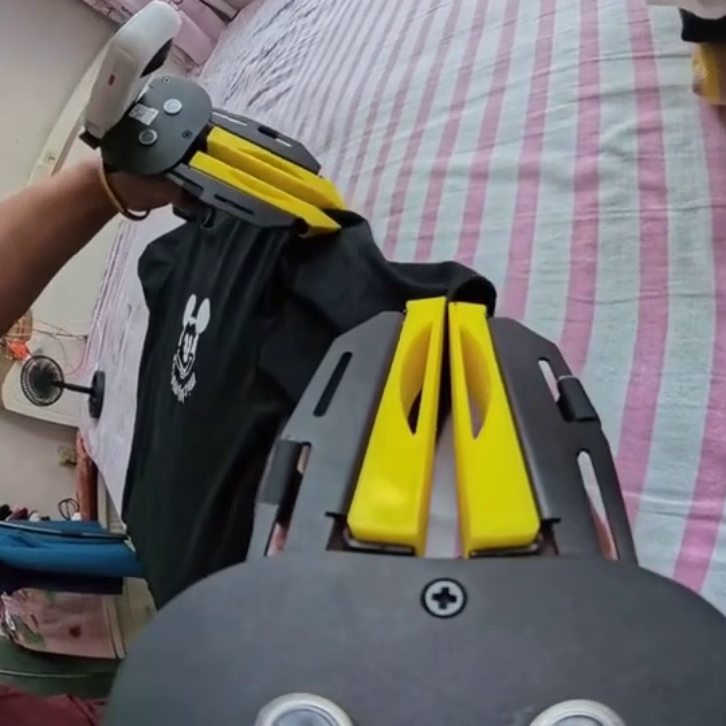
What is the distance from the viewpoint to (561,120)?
0.198 m

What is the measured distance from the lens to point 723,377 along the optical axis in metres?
0.121

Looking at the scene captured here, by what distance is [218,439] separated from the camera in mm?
472

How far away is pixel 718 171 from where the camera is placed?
12.1 cm

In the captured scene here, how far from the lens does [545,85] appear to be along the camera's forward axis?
208 millimetres

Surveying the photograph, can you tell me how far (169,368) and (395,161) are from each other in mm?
587

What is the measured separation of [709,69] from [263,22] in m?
1.480

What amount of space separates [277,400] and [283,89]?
23.37 inches

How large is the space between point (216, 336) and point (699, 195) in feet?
1.851

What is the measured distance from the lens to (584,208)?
0.603ft

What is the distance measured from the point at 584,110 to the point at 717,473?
0.784ft

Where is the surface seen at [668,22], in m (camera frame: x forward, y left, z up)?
(0.130, -0.206, 0.241)

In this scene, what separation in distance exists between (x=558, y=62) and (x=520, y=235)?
0.157 meters

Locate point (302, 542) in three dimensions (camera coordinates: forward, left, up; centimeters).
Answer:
(6.4, 1.2, -3.2)

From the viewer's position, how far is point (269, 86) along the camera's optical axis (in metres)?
0.669

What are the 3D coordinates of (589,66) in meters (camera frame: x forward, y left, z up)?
(0.180, -0.156, 0.214)

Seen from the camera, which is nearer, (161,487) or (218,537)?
(218,537)

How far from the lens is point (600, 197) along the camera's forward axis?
177mm

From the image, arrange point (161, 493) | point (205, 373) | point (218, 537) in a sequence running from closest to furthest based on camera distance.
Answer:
1. point (218, 537)
2. point (205, 373)
3. point (161, 493)

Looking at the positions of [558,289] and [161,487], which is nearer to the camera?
[558,289]

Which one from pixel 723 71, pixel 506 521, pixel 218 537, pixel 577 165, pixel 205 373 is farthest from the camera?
pixel 205 373

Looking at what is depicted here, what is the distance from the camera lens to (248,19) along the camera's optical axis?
3.962ft

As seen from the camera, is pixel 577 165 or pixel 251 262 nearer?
pixel 577 165
